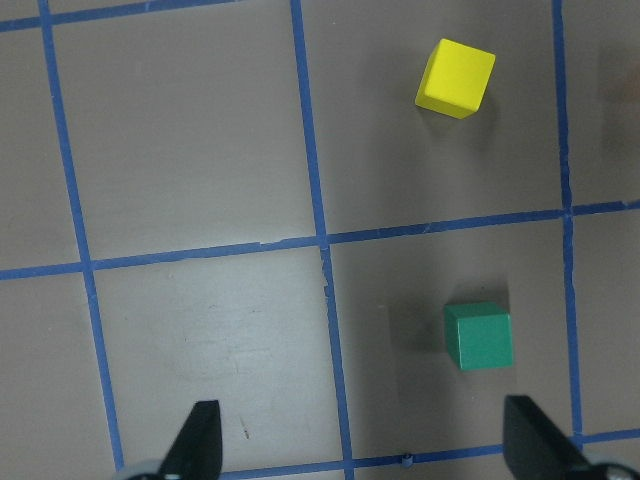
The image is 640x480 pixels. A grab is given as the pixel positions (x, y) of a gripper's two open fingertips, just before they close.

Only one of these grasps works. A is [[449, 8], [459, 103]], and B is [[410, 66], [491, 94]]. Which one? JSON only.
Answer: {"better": "B", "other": "finger_hits_object"}

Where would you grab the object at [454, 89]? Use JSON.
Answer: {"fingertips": [[413, 71], [486, 96]]}

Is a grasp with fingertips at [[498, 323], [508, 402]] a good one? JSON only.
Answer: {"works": false, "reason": "finger_hits_object"}

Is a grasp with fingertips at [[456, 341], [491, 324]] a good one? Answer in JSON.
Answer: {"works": false, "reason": "too_narrow"}

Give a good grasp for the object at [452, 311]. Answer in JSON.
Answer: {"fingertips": [[432, 329], [516, 333]]}

